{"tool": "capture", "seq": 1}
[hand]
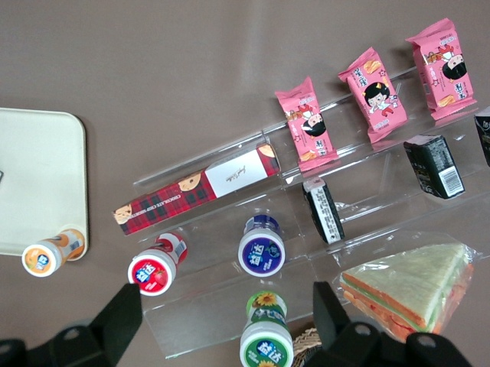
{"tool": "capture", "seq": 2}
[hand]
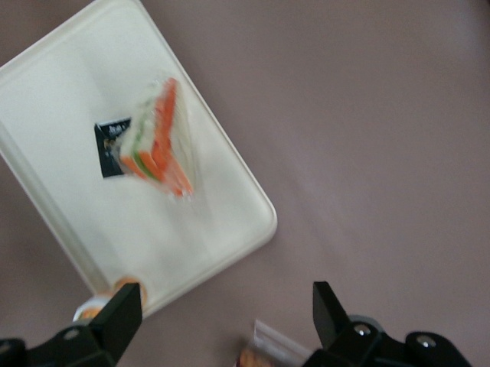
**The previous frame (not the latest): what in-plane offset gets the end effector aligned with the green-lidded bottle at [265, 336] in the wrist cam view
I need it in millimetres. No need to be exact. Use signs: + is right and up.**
(+26, -116)

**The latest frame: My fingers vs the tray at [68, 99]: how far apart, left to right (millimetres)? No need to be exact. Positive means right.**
-235

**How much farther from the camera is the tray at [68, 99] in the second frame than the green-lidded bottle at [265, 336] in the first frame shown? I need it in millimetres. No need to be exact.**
104

